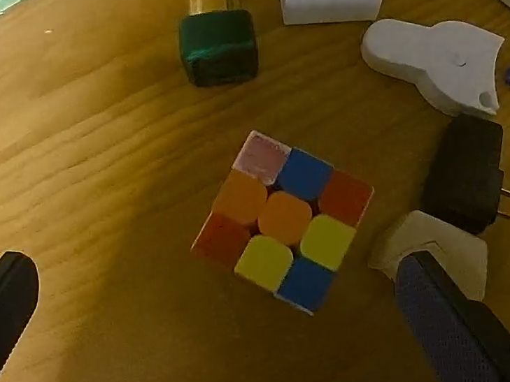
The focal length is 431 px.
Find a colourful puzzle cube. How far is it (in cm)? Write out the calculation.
Pixel: (284, 221)
Edge pixels: (221, 189), (345, 252)
Size in the image = √((345 - 221)² + (252 - 189)²) = 139 px
Actual size ≈ 5.3 cm
Distance from the camera = focal length · actual size / size in the image = 431 · 5.3 / 139 = 16.4 cm
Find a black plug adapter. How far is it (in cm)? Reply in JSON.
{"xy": [466, 174], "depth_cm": 18.4}
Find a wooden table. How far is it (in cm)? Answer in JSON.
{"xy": [87, 141], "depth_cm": 23.3}
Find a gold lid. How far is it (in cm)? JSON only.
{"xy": [213, 1], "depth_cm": 21.6}
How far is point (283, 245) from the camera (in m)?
0.154
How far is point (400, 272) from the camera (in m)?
0.104
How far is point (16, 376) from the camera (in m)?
0.195
